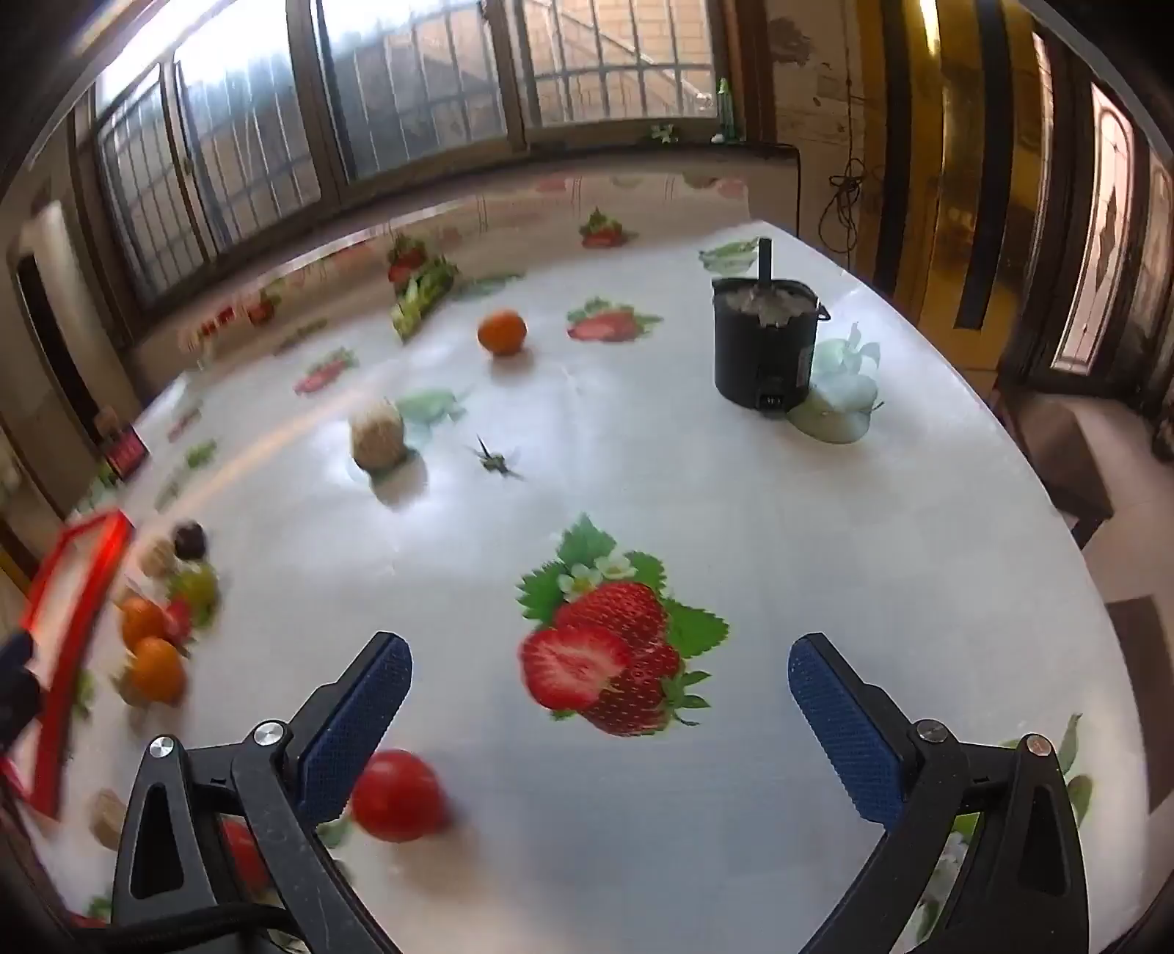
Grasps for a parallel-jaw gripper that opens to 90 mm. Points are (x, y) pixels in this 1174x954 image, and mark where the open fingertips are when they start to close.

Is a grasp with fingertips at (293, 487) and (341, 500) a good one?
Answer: No

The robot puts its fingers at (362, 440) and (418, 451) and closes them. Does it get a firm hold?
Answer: Yes

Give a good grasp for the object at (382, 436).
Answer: [[344, 473], [424, 426]]

